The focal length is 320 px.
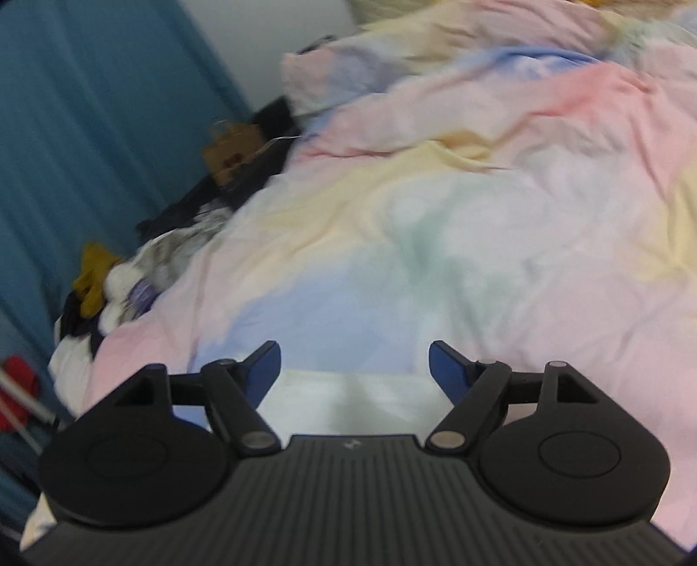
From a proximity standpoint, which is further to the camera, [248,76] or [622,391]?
[248,76]

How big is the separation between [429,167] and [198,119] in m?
1.685

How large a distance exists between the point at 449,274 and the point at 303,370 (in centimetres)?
17.0

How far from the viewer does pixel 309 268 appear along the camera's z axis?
42.2 centimetres

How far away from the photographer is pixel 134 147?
1306mm

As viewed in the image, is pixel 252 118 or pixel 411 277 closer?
pixel 411 277

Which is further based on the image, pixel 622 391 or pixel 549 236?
pixel 549 236

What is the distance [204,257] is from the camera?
57.6 centimetres

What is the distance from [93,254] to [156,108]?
88.5 cm

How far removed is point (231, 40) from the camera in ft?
4.638

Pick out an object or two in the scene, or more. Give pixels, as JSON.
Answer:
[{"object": "pastel tie-dye bedsheet", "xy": [479, 227]}]

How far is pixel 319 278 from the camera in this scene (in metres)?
0.402

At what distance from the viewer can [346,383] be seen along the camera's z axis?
10.58 inches

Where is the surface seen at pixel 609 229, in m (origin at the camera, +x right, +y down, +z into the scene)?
(0.225, -0.038, 0.221)

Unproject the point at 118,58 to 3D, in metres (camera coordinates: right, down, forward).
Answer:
(-1.289, -1.163, 1.110)

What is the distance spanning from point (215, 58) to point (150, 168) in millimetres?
815

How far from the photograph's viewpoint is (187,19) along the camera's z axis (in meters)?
1.342

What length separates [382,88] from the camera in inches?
27.77
